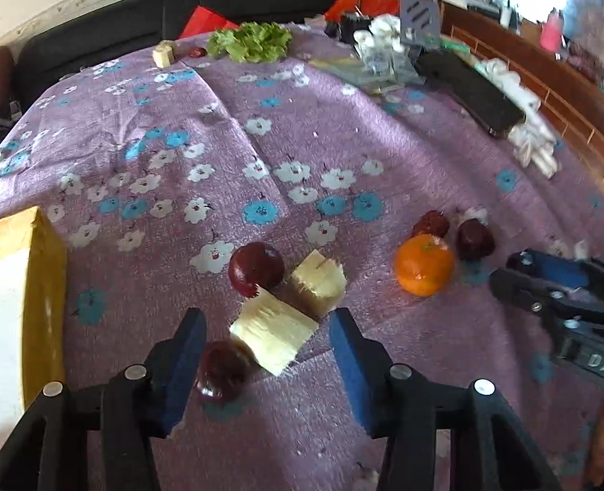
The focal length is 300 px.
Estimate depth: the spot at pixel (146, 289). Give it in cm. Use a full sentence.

The spot at pixel (146, 289) has a depth from the camera of 15.7 centimeters.

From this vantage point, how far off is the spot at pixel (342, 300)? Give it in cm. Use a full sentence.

The range from the camera to the spot at pixel (342, 300) is 16.2 centimeters.

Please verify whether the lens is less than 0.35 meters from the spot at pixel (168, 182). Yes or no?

yes

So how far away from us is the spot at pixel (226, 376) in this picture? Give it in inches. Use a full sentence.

Along the camera's viewing axis, the spot at pixel (226, 376) is 4.6 inches out.

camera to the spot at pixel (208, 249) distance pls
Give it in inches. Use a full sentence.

The z-distance from the camera to the spot at pixel (208, 249) is 6.9 inches.

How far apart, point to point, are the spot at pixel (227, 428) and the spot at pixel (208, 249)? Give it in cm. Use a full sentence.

From the spot at pixel (227, 428) to the spot at pixel (208, 249) it is 10.7 centimeters.

